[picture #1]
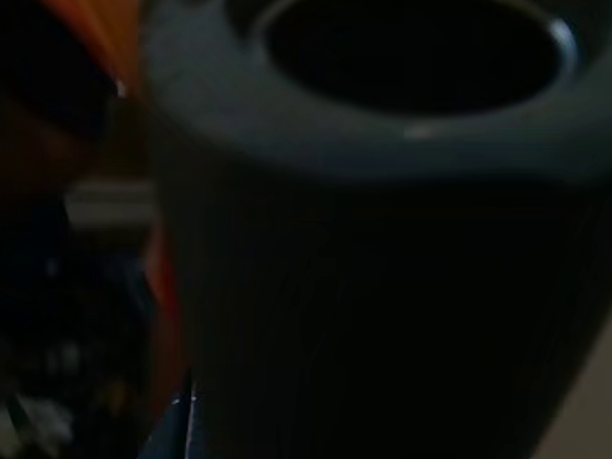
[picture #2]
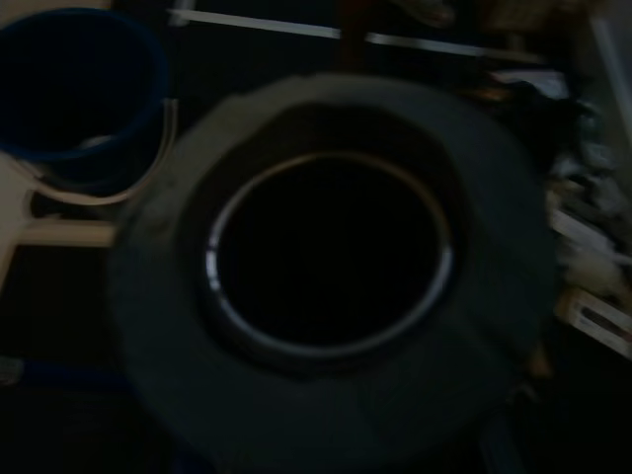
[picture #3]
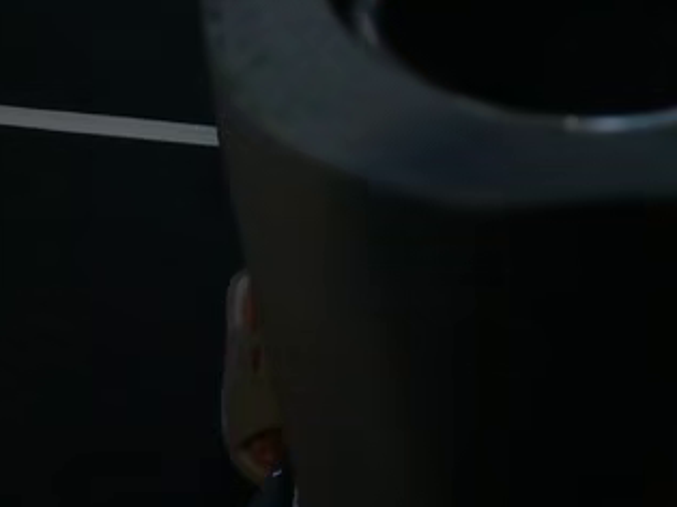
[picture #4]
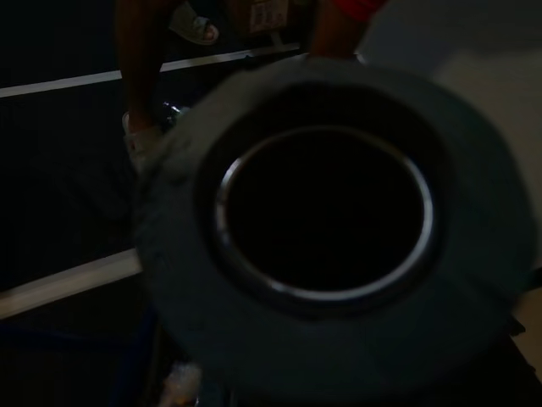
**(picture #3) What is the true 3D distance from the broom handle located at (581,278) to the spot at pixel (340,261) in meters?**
0.012 meters

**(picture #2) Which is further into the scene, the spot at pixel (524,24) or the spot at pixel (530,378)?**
the spot at pixel (524,24)

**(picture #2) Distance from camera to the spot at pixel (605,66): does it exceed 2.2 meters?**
no

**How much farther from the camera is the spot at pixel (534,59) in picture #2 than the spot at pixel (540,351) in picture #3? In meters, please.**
0.966 meters

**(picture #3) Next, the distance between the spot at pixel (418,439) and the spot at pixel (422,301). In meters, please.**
0.010 meters

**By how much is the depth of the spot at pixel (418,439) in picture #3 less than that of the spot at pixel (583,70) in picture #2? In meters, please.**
0.916 meters

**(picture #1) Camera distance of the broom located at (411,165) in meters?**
0.040 meters

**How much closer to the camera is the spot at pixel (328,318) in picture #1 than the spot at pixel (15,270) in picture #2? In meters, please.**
0.659 meters

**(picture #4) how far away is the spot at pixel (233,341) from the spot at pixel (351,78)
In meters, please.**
0.060 meters

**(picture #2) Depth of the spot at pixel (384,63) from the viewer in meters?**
0.963 meters

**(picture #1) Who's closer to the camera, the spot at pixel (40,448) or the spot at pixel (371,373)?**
the spot at pixel (371,373)

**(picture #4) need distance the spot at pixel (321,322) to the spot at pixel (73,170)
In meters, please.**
0.905 meters

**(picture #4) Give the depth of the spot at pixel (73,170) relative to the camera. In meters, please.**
0.826 meters

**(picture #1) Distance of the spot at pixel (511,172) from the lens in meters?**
0.041 meters

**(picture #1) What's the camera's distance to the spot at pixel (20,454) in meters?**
0.811 meters

